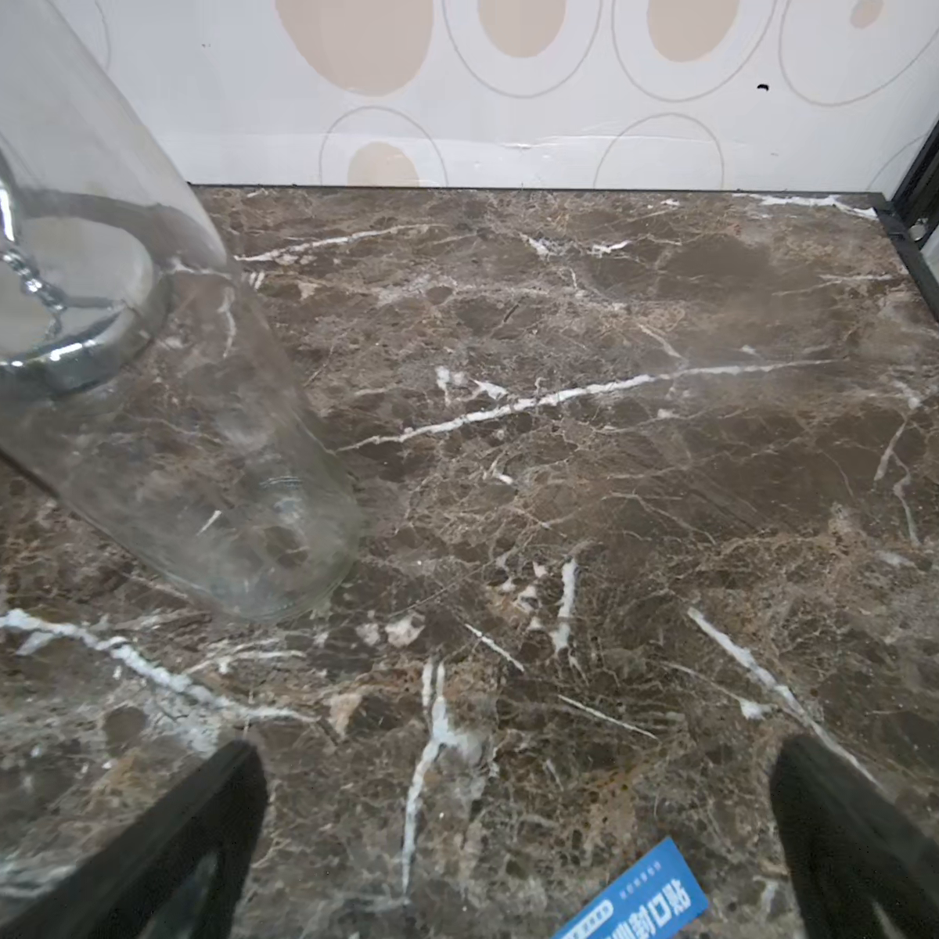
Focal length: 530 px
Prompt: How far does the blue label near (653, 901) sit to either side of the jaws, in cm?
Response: 4.3 cm to the right

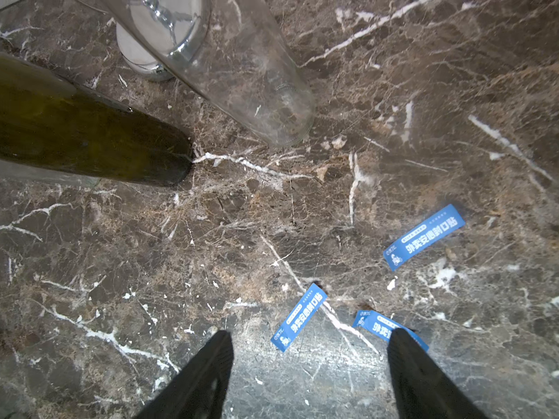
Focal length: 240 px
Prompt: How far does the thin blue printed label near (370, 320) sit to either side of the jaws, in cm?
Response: 5.9 cm to the right

